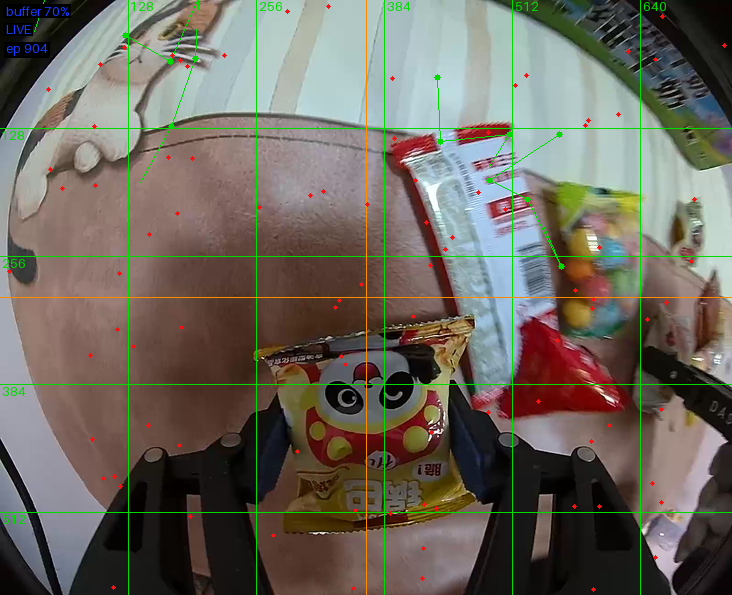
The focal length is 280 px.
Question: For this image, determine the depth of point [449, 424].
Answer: 0.097 m

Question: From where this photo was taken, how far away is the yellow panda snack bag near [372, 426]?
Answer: 0.097 m

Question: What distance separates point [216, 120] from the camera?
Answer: 0.102 m

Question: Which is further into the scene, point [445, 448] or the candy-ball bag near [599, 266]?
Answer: the candy-ball bag near [599, 266]

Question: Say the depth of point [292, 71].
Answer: 0.097 m

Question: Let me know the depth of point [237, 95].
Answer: 0.099 m

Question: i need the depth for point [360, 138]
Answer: 0.108 m

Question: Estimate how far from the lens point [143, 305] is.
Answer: 0.111 m

